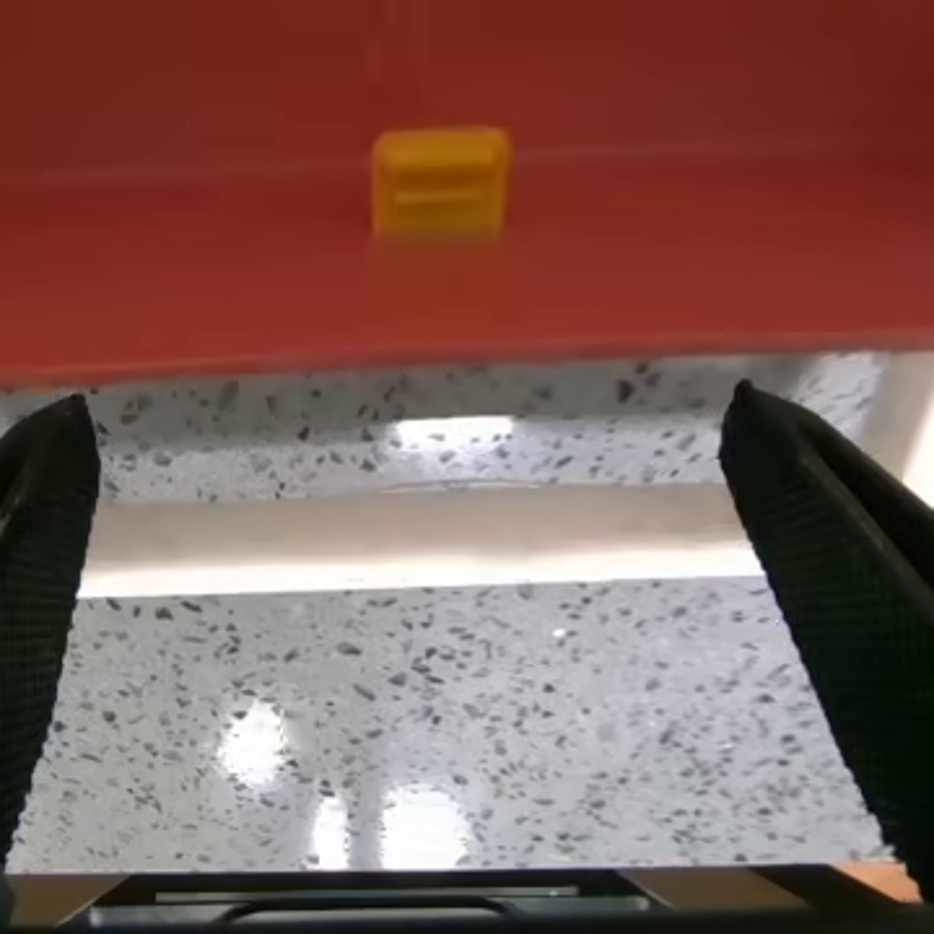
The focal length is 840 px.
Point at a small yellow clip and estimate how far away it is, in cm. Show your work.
Pixel: (442, 167)
Edges: (372, 181), (507, 181)
Apparent size = 507 - 372 = 135 px
Actual size ≈ 1.5 cm
Depth = focal length · actual size / apparent size = 840 · 1.5 / 135 = 9.3 cm
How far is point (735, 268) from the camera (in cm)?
8.4
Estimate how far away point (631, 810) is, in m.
0.206
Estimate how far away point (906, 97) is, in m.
0.121
